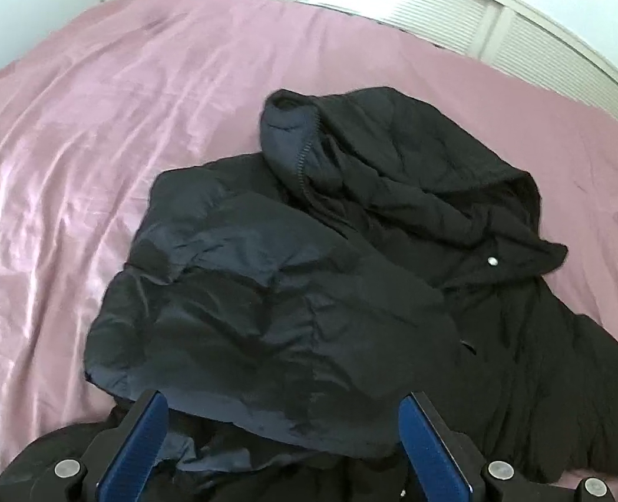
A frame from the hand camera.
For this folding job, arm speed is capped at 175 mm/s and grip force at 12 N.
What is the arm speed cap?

The arm speed is capped at 175 mm/s.

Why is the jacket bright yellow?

It isn't; the jacket is black.

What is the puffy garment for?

Keeping the wearer warm

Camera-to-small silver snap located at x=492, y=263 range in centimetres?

42.0 cm

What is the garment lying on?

It is lying on a wrinkled pink sheet.

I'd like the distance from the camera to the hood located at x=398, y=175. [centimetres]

48.1 cm

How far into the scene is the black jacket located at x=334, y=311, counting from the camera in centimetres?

27.9 cm

